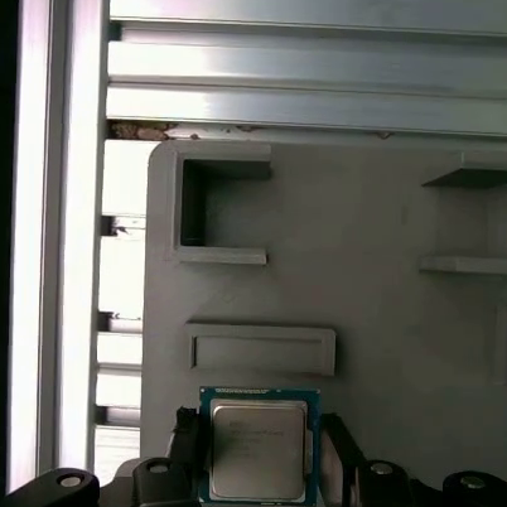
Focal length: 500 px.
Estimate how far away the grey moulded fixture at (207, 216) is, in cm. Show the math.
Real span ≈ 3.8 cm
Edges: (206, 263), (211, 143)
Span in pixels = √((211 - 206)² + (263 - 143)²) = 120 px
Distance from the camera = focal length × real span / span in pixels = 500 × 3.8 / 120 = 15.8 cm
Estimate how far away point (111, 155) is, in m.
0.205
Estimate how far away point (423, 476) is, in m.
0.201
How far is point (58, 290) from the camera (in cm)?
21.0
